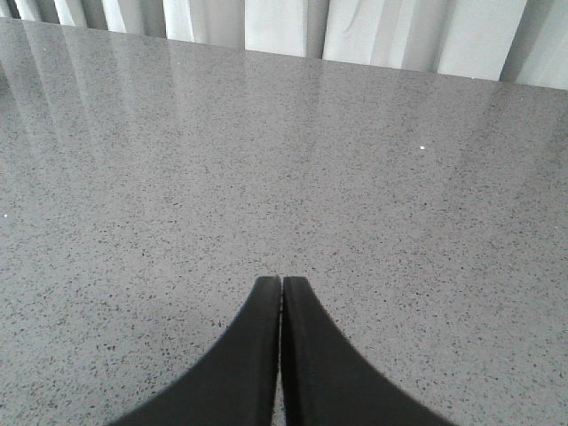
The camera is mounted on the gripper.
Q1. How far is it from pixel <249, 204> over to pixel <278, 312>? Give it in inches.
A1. 14.5 inches

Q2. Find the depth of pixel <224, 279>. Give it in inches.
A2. 15.4 inches

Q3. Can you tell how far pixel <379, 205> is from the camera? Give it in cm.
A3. 46.9 centimetres

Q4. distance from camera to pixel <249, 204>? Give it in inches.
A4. 18.2 inches

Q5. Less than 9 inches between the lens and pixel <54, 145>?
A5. no

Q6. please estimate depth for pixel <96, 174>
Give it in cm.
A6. 48.3 centimetres

